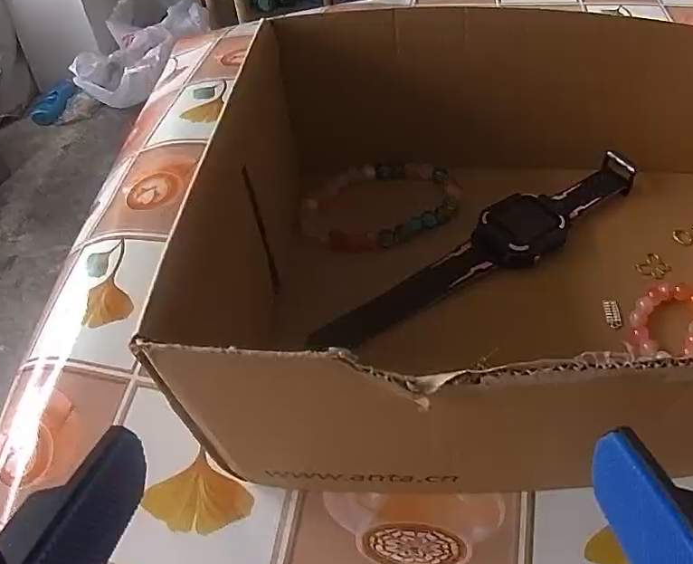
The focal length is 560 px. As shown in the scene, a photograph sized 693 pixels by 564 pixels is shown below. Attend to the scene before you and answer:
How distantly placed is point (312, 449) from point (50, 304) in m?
0.22

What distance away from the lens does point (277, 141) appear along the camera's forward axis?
29.5 cm

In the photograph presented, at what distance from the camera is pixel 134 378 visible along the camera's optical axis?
0.27 meters

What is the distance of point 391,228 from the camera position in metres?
0.31

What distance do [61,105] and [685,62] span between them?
61.72 inches

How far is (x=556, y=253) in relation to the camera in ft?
0.96

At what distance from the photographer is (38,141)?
1.35 meters

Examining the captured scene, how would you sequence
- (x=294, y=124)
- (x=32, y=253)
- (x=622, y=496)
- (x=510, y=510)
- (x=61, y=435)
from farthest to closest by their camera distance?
1. (x=32, y=253)
2. (x=294, y=124)
3. (x=61, y=435)
4. (x=510, y=510)
5. (x=622, y=496)

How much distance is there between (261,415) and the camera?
16.5 cm

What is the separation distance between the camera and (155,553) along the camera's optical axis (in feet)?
0.68

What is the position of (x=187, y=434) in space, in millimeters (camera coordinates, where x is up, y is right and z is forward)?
(-71, -75, 246)

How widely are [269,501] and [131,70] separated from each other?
53.25 inches

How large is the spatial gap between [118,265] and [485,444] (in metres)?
0.25

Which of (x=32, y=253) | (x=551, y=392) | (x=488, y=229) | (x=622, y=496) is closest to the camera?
(x=622, y=496)

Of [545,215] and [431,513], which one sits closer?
[431,513]

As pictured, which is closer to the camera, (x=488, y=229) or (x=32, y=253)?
(x=488, y=229)

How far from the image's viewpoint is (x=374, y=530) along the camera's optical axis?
8.24 inches

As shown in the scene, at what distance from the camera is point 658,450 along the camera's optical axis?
0.17 meters

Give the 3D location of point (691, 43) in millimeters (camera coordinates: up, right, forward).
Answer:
(140, 201, 257)

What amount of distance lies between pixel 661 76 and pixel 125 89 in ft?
4.43

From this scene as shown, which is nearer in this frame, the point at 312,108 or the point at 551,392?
the point at 551,392

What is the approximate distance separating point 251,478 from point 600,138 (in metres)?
0.28

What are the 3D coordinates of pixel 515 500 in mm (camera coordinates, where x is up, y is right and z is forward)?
(-90, 69, 210)
